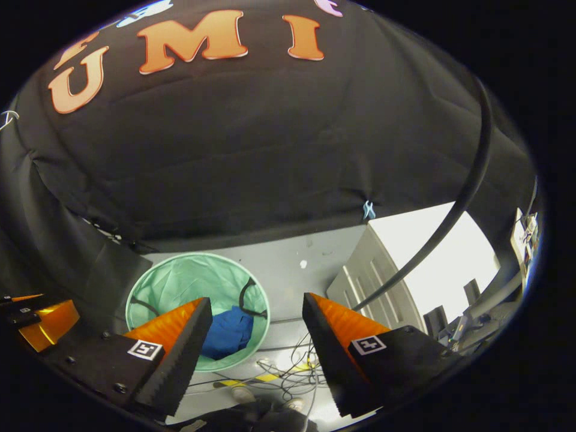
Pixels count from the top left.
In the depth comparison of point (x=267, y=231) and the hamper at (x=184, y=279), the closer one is the hamper at (x=184, y=279).
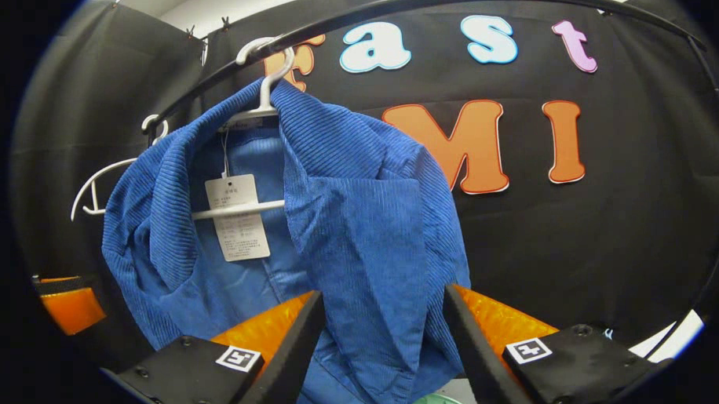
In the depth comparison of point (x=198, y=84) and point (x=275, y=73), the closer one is point (x=275, y=73).
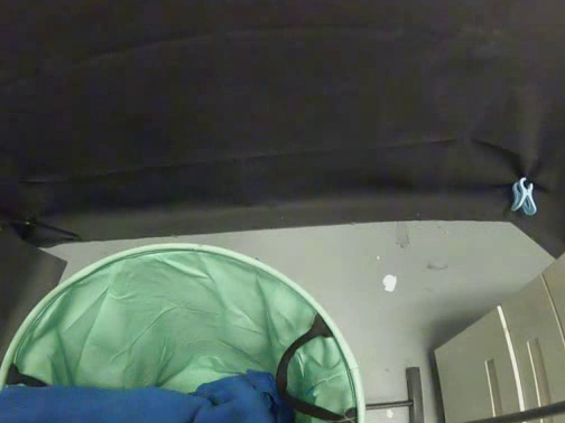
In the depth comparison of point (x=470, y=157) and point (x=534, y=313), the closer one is point (x=534, y=313).
